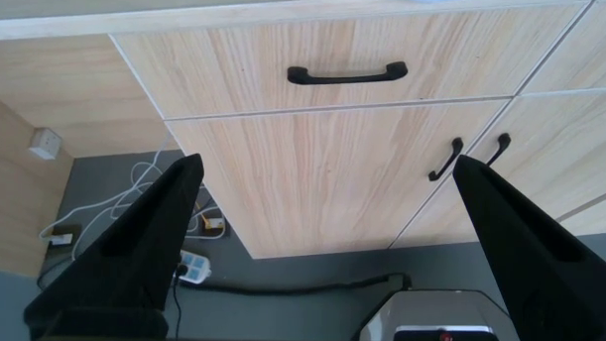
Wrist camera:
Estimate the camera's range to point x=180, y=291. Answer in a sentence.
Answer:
Point x=180, y=291 lies at roughly 1019 millimeters from the camera.
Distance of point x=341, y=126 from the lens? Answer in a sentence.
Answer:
Point x=341, y=126 lies at roughly 444 millimeters from the camera.
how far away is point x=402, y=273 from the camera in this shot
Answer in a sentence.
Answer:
The picture puts point x=402, y=273 at a depth of 1031 millimeters.
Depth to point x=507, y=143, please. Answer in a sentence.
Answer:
From the viewpoint of this photo, point x=507, y=143 is 489 millimeters away.
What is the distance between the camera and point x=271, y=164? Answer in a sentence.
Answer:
Measured from the camera, point x=271, y=164 is 516 millimeters away.
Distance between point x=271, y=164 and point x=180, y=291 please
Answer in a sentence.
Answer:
The distance separating point x=271, y=164 and point x=180, y=291 is roughly 713 millimeters.
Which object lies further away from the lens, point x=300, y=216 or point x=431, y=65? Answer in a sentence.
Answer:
As for point x=300, y=216 and point x=431, y=65, the farther away is point x=300, y=216.
